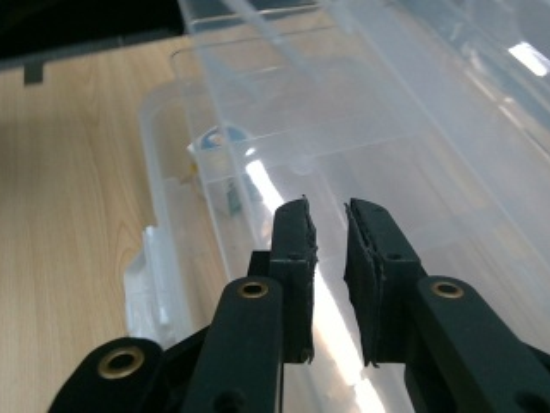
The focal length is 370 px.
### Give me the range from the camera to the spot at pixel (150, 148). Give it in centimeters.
About 27.2 centimeters.

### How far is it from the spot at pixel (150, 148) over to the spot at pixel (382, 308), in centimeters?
About 23.3 centimeters.

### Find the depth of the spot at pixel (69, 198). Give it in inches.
About 14.0 inches.

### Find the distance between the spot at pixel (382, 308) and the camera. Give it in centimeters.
About 7.7 centimeters.

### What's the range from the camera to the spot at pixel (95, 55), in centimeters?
About 49.3 centimeters.

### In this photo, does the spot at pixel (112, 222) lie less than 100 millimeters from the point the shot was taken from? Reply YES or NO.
NO.

